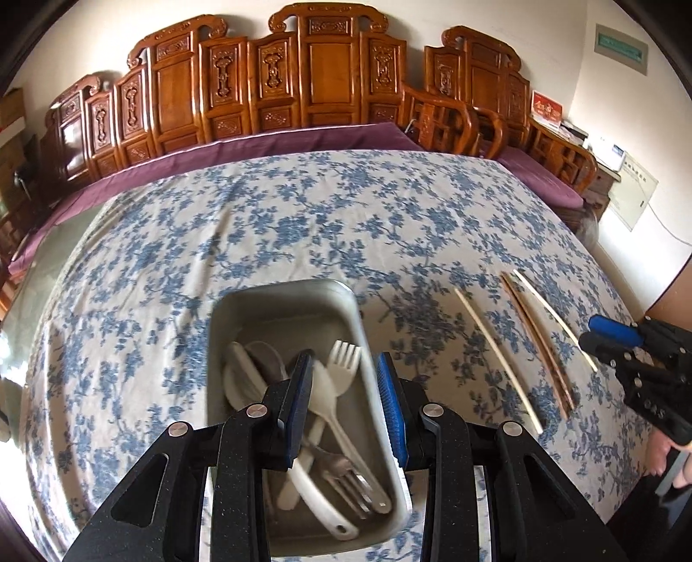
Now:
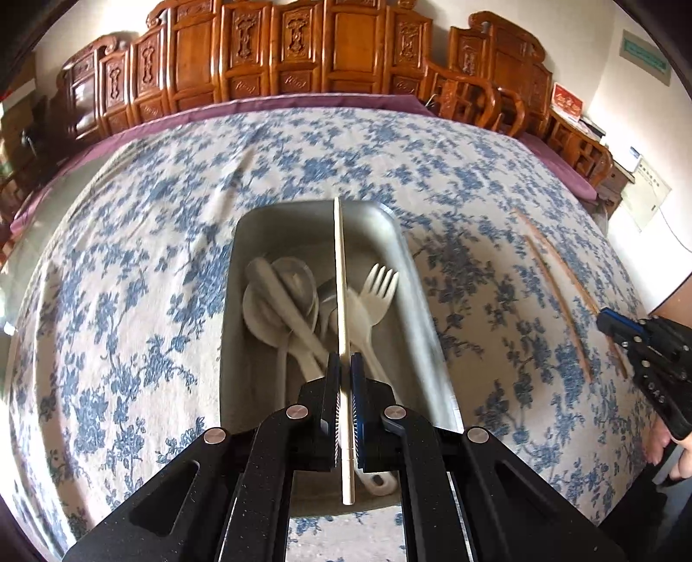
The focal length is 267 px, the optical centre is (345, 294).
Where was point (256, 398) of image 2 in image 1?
hidden
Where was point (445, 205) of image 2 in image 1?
[416, 256]
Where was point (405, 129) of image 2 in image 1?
[379, 170]
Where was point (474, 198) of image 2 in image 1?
[447, 242]
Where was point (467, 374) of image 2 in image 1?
hidden
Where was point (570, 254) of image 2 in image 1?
[550, 285]
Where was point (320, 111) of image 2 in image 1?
[295, 158]
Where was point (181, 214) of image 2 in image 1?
[165, 284]
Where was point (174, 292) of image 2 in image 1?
[165, 365]
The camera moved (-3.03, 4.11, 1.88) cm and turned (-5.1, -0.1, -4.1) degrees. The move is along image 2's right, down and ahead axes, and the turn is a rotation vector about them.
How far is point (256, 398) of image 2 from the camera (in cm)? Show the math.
Same point in image 1: hidden, so can't triangulate
Estimated depth ≈ 16.5 cm
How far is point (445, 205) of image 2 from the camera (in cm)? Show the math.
Same point in image 1: (416, 256)
Lens distortion: too large to triangulate
Estimated depth ≈ 30.4 cm
